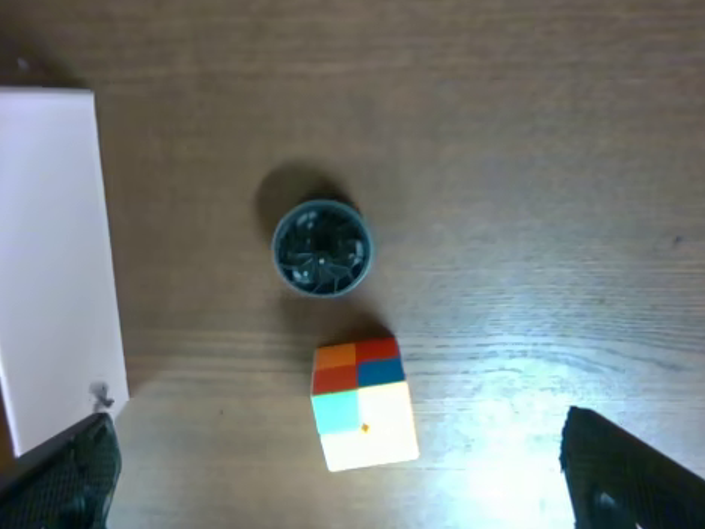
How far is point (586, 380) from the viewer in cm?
31.2

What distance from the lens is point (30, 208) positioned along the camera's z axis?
0.198 metres

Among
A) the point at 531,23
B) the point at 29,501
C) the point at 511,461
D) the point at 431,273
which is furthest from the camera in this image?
the point at 511,461

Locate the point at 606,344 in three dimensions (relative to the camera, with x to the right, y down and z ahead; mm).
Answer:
(153, 48, 304)

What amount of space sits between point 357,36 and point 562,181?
13.3cm

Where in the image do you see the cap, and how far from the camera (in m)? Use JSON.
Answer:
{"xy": [323, 250], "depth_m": 0.251}

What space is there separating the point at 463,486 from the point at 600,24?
0.287 m

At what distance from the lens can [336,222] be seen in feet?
0.818

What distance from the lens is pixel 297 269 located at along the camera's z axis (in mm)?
254

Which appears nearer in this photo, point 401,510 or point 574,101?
point 574,101

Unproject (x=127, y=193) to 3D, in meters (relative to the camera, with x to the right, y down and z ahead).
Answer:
(-0.125, -0.039, 0.264)

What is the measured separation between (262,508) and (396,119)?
0.891ft

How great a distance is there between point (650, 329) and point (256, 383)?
24.1cm

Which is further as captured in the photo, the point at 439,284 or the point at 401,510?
the point at 401,510

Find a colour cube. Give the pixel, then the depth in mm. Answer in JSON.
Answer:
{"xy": [363, 401], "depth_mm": 254}

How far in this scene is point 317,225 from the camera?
249 mm

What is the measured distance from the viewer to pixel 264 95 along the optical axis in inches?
9.83

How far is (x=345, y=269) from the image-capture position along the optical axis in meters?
0.255

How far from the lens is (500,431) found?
32.2cm
